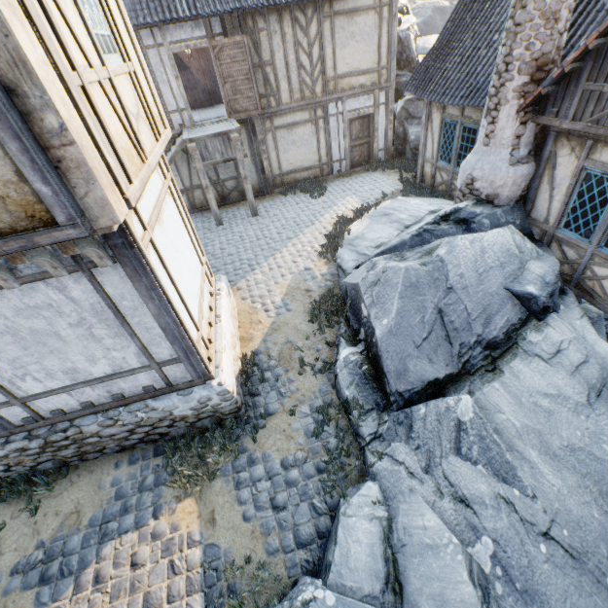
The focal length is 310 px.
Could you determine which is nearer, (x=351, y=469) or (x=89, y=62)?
(x=89, y=62)

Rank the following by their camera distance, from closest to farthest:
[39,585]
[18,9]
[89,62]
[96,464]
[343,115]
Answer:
1. [18,9]
2. [89,62]
3. [39,585]
4. [96,464]
5. [343,115]

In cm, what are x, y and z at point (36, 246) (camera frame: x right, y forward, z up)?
(-227, 265, 49)

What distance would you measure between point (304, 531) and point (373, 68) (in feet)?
47.6

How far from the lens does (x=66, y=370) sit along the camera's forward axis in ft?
14.3

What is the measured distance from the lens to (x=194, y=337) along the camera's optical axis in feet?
15.6

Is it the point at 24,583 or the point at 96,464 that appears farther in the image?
the point at 96,464

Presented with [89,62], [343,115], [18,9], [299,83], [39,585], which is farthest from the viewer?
[343,115]

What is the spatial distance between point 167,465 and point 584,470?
611 cm

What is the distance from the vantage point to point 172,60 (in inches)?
395

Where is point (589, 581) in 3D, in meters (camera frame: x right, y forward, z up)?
(3.07, 3.34, -2.98)

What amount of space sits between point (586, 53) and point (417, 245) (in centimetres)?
392

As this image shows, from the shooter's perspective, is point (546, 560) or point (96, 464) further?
point (96, 464)

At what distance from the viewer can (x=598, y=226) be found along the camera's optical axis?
232 inches

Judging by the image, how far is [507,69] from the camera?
604 cm

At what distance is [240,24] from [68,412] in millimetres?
11965

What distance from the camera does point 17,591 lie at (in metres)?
4.19

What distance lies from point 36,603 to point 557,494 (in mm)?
6820

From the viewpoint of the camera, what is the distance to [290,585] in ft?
12.6

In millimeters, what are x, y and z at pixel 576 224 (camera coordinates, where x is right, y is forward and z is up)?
(5503, 6261, 1611)

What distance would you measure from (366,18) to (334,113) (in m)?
2.99

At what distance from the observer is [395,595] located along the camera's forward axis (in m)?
3.49

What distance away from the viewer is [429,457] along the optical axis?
14.6 feet
